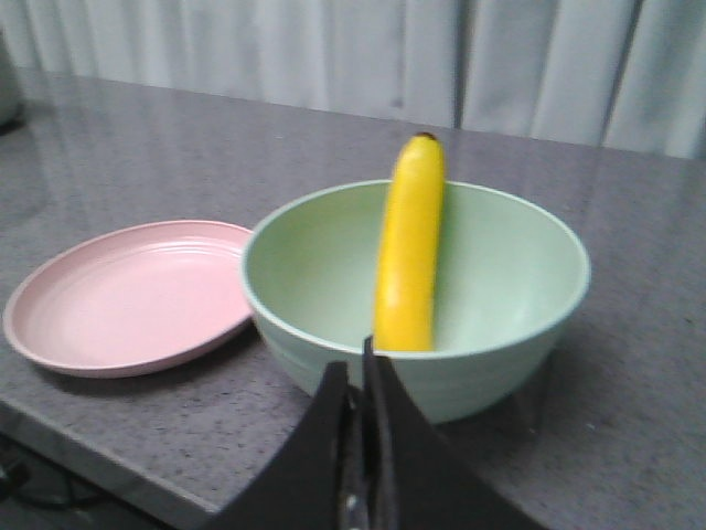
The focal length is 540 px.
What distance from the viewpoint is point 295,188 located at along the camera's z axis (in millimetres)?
631

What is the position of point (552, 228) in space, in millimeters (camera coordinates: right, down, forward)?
(127, -15, 342)

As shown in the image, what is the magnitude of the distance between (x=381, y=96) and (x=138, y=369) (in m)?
0.60

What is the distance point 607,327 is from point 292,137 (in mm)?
518

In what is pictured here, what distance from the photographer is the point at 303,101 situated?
2.981 feet

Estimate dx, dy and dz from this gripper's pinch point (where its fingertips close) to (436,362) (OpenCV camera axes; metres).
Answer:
(0.035, 0.016, 0.119)

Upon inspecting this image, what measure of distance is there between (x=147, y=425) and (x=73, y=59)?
107.6 centimetres

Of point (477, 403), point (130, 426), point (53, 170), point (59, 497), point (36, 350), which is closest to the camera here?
point (477, 403)

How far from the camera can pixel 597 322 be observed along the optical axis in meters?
0.41

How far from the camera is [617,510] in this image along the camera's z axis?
27.7 cm

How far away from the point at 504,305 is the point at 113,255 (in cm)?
33.7

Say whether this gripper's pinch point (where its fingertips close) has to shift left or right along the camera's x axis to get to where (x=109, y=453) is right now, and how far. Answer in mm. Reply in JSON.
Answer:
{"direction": "left", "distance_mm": 143}

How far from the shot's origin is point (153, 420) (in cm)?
33.8

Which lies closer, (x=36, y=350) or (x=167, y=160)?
(x=36, y=350)

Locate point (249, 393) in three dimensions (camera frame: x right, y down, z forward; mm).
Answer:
(-65, 91, 353)

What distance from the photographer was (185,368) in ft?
1.23

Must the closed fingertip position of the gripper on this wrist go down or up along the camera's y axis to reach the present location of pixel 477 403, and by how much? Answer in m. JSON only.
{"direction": "down", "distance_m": 0.043}

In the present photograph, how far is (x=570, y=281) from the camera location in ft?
0.99

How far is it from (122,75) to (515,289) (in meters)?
1.01

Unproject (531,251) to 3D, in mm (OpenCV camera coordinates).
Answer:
(119, -1, 358)

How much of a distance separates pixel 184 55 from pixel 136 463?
0.85 meters

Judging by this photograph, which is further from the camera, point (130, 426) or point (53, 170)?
point (53, 170)

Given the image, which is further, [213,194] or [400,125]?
[400,125]

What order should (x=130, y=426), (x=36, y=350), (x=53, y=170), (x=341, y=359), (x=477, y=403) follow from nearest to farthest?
(x=341, y=359) < (x=477, y=403) < (x=130, y=426) < (x=36, y=350) < (x=53, y=170)

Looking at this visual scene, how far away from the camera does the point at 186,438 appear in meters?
0.33

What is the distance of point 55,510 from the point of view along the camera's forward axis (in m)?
0.44

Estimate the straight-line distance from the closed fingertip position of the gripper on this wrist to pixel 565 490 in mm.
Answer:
224
